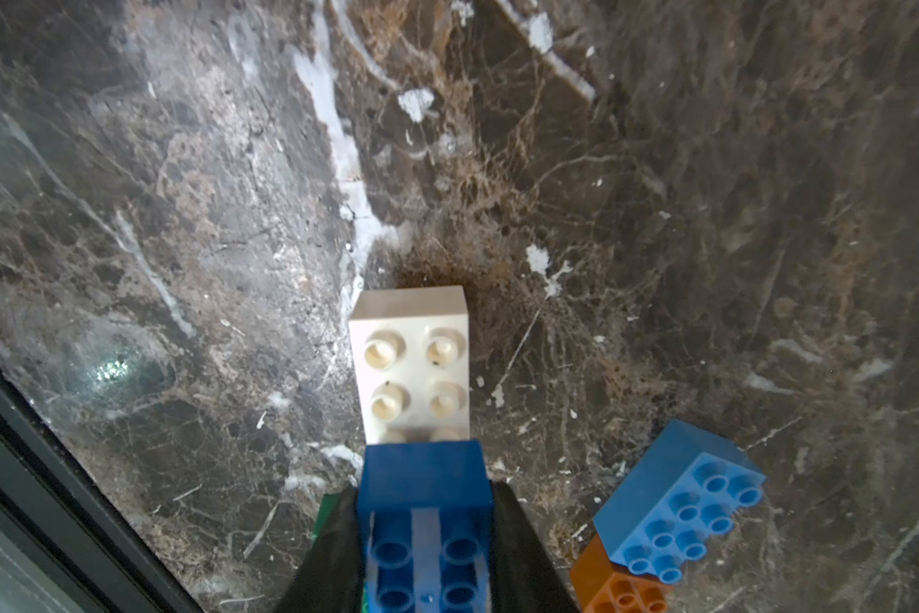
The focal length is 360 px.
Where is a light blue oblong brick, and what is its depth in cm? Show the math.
Location: (680, 503)
Edge pixels: (627, 569), (731, 442)
Size in pixels = √((731 − 627)² + (569 − 442)²) = 164 px
Actual size ≈ 6.7 cm
Depth = focal length × actual size ÷ size in pixels = 360 × 6.7 ÷ 164 = 14.7 cm
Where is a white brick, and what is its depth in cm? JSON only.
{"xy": [412, 364], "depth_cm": 9.8}
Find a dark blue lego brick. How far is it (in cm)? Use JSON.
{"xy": [425, 514], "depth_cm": 8.4}
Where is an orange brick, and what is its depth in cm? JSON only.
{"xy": [618, 591], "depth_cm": 16.4}
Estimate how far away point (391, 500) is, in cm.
8.5
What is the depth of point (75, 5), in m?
0.101
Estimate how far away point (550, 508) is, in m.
0.174
